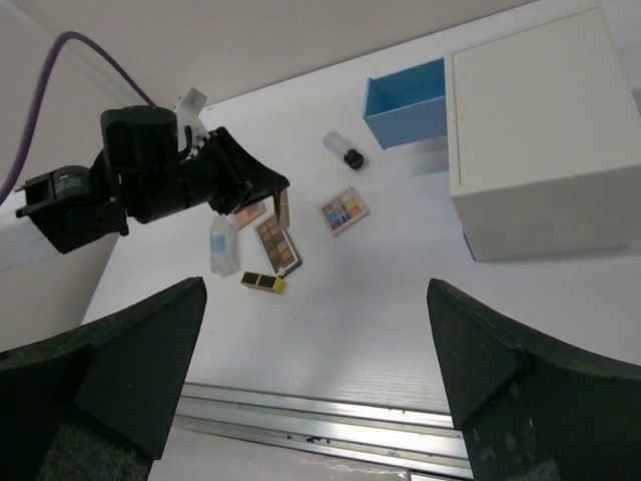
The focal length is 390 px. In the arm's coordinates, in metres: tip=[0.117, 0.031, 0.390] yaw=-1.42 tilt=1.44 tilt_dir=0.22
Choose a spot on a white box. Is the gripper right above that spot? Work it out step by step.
White box: at (544, 125)
Going straight down, the gripper lands at: (482, 414)
Error right in the image ≈ 0.132 m
Error up in the image ≈ 0.240 m
Image right, in the arm's axes = (cos(yaw), sin(yaw)) = (cos(-1.42), sin(-1.42)) = (0.150, -0.989)
Image up, in the arm's axes = (-sin(yaw), cos(yaw)) = (0.989, 0.150)
Move = error right · image right + error up · image up = 0.132 · (0.150, -0.989) + 0.240 · (0.989, 0.150) = (0.257, -0.095) m
Target = tip + move = (0.117, 0.031) + (0.257, -0.095) = (0.374, -0.064) m
Distance to move = √(0.257² + (-0.095)²) = 0.274 m
Lined up (within 0.02 m)? 0.274 ≥ 0.02, so no
